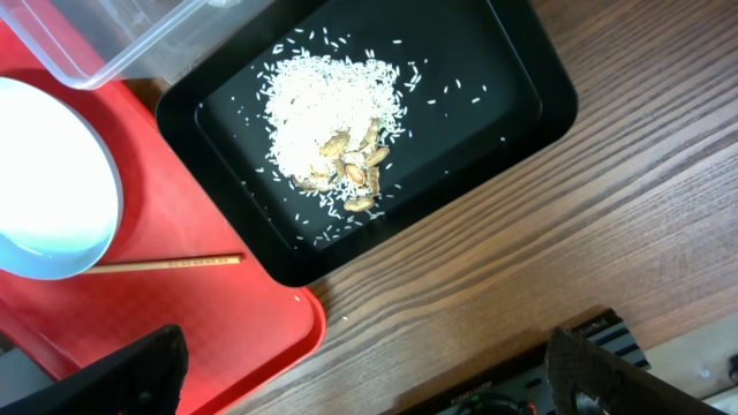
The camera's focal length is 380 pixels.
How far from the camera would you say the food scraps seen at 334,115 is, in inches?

Close to 12.0 in.

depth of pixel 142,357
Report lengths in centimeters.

I'd say 7.6 cm.

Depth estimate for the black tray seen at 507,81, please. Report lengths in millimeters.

The depth is 290 mm.

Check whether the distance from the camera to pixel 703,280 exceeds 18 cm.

Yes

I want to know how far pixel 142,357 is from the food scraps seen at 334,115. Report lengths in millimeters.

Best guess: 252 mm.

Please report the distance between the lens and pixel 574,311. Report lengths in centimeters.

Maybe 34.6 cm.

